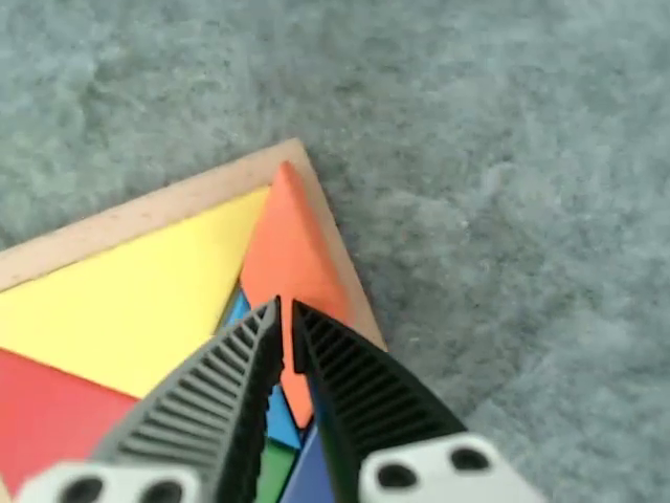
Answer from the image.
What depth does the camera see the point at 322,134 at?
approximately 14.3 centimetres

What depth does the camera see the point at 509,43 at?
approximately 14.4 centimetres

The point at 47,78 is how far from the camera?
approximately 14.0 centimetres

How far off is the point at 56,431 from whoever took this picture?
approximately 13.4 centimetres

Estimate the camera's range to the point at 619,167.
approximately 14.6 centimetres

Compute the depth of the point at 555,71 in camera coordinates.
approximately 14.4 centimetres

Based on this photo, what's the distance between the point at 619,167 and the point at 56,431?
approximately 18.4 centimetres

